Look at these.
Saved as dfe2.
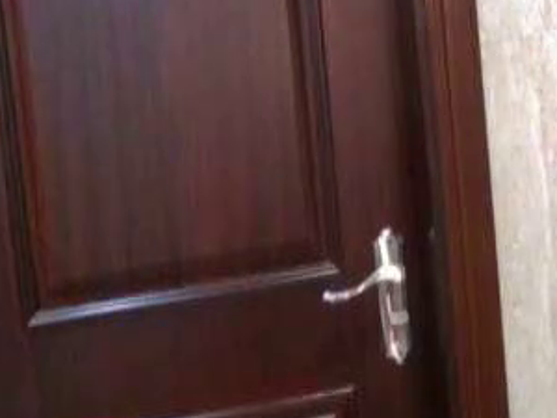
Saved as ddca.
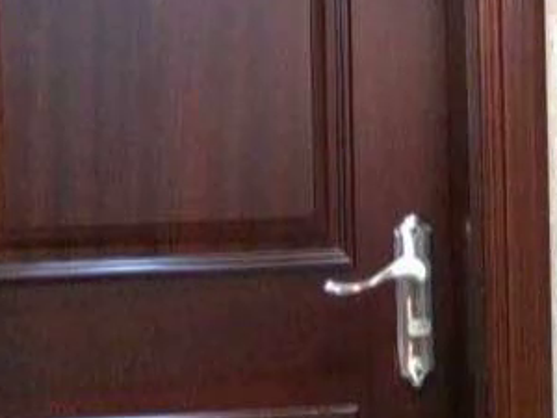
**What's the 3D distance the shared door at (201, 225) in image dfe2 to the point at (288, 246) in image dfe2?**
0.124 m

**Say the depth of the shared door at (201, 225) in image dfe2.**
0.869 m

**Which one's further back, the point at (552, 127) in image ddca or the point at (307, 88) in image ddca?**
The point at (307, 88) in image ddca

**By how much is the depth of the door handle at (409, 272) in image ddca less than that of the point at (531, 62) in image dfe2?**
0.123 m

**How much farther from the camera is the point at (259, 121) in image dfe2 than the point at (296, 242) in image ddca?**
0.177 m

